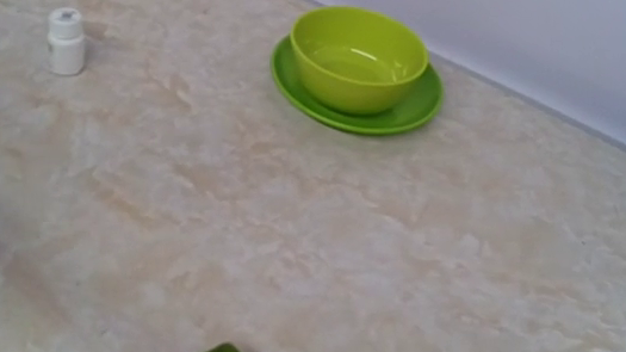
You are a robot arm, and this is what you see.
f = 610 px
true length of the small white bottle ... 5.4 cm
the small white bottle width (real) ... 3.0 cm
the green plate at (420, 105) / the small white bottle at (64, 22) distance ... 29.8 cm
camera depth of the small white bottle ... 45.5 cm
